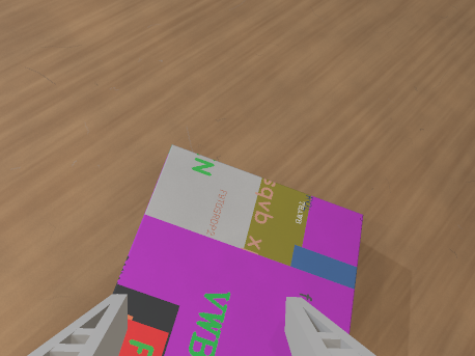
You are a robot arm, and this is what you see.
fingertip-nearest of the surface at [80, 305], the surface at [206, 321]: surface at [206, 321]
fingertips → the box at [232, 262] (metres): 0.092
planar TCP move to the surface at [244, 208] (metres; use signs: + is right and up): (0.020, 0.011)
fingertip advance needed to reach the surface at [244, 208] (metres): 0.108
